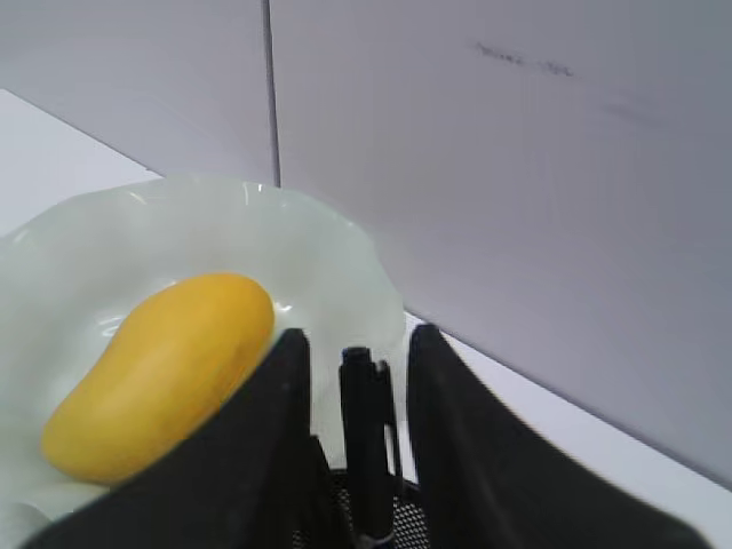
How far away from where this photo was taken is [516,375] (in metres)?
0.31

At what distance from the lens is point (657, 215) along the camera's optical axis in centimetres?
22.2

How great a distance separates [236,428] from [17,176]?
1.427ft

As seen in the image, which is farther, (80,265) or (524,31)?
(80,265)

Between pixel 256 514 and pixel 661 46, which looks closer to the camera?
pixel 256 514

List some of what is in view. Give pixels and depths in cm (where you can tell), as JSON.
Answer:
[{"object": "black pen", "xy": [366, 436]}, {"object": "pen holder", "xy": [407, 520], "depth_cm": 21.5}]

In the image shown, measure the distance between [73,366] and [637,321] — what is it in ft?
0.92

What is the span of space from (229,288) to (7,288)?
4.53 inches

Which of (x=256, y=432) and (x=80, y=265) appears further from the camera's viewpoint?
(x=80, y=265)

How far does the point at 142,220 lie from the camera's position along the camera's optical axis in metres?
0.34

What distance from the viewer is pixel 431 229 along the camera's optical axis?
297 mm

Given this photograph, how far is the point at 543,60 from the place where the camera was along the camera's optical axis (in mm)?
216

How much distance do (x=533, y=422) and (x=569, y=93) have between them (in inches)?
6.40

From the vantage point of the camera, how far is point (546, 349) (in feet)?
0.96

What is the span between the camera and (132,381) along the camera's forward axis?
23.8 cm

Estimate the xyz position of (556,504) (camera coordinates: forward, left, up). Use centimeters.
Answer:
(6.2, -2.1, -2.8)

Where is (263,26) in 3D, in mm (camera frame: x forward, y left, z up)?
(294, 55, 118)

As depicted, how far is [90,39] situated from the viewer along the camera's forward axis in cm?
39.9
